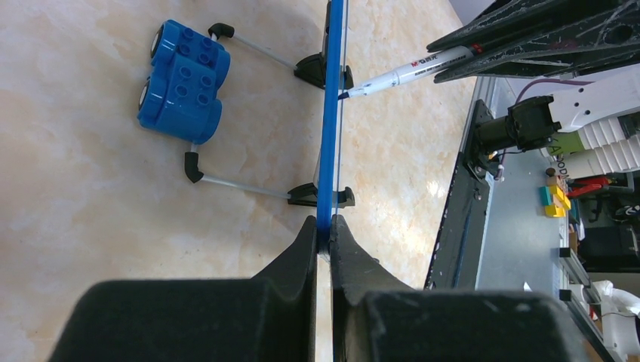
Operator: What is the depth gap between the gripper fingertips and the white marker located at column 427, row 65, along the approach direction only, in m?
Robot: 0.083m
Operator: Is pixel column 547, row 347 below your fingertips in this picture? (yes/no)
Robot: yes
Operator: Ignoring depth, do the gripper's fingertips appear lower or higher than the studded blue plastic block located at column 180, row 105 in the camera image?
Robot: lower
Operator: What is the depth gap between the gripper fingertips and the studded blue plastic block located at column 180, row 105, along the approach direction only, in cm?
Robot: 11.1cm
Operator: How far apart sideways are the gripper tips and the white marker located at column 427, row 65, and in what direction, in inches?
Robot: right 2.2in
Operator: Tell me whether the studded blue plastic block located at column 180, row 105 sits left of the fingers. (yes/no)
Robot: yes
